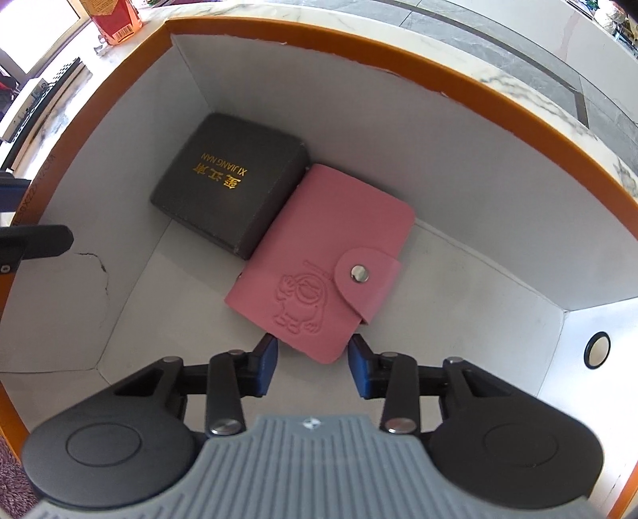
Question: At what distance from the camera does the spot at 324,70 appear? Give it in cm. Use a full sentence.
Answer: The estimated depth of the spot at 324,70 from the camera is 10.1cm.

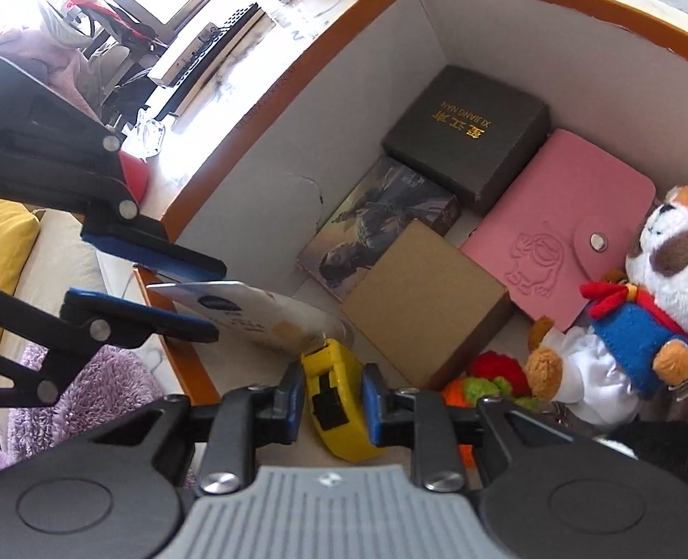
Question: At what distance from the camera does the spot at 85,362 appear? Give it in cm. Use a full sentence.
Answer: The estimated depth of the spot at 85,362 from the camera is 10.1cm.

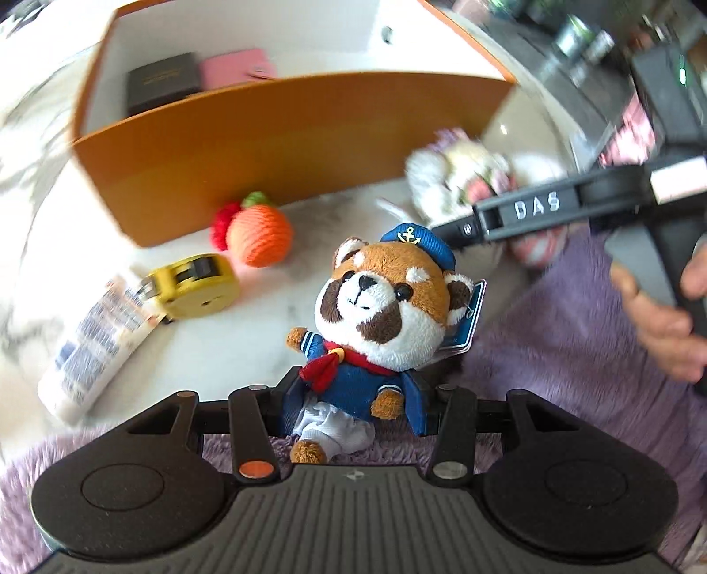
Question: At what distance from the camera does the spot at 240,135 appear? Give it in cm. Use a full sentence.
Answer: The estimated depth of the spot at 240,135 from the camera is 16.4cm.

